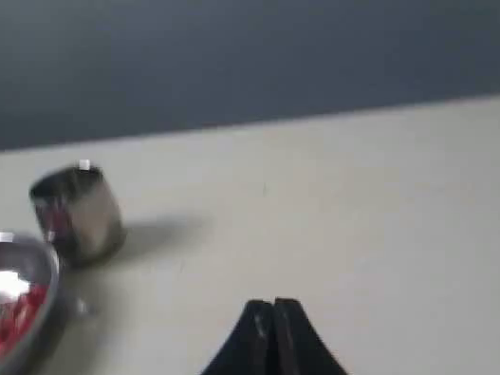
- How much higher or lower than the tool line is the bowl at (27,336), as seen by the wrist camera?
- 134 mm down
- distance from camera to the cup at (77,214)?
- Approximately 434 mm
- To center the gripper on the bowl at (27,336), go left or right?
- Left
